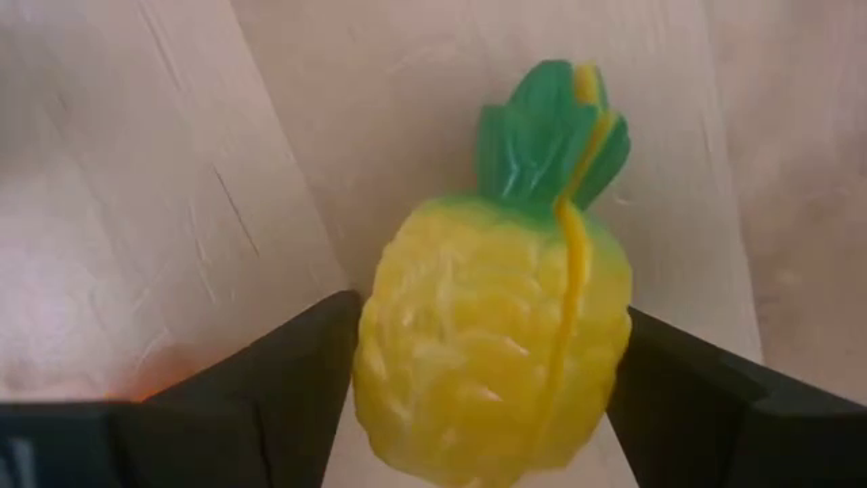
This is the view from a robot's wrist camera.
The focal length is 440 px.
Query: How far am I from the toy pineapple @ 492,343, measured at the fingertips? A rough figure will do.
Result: 4 centimeters
